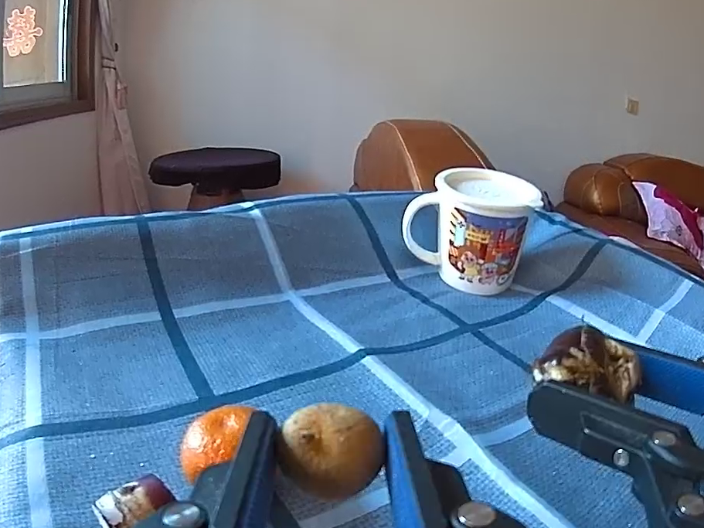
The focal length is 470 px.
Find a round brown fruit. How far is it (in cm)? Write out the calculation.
Location: (331, 451)
Edges: (282, 430), (380, 470)
Apparent size = √((380 - 282)² + (470 - 430)²) = 106 px
Real size ≈ 2.6 cm
Depth = focal length × real size / apparent size = 470 × 2.6 / 106 = 11.5 cm
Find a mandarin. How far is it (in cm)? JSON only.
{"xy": [211, 441], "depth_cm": 19.2}
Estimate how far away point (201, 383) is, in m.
0.282
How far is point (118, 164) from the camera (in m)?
2.115
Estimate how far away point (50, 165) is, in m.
1.694
